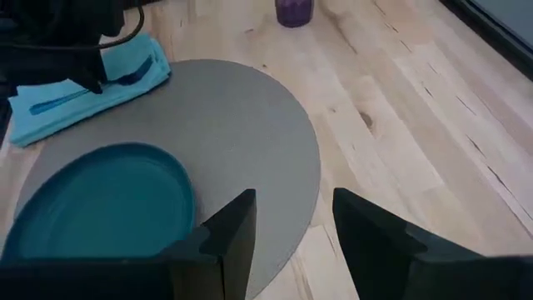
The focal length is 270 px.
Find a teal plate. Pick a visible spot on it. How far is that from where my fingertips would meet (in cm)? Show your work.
Where the fingertips would meet: pixel (293, 197), depth ≈ 10.9 cm
Teal plate: pixel (110, 209), depth ≈ 30.3 cm
Ahead = object depth − fingertip depth = 30.3 − 10.9 = 19.4 cm
Right of the fingertips ≈ -18.8 cm
Down from the fingertips ≈ 4.7 cm
Distance = √(ahead² + right² + down²) = √(19.4² + (-18.8)² + 4.7²) = 27.4 cm
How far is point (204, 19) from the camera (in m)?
0.498
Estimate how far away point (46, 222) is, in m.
0.297
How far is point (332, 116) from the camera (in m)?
0.354
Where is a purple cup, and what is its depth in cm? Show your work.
Location: (287, 13)
Edge pixels: (276, 13), (311, 13)
Size in the image = 311 − 276 = 35 px
Real size ≈ 5.8 cm
Distance = focal length × real size ÷ size in the image = 270 × 5.8 ÷ 35 = 44.7 cm
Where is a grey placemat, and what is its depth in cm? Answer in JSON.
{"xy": [222, 117], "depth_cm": 37.1}
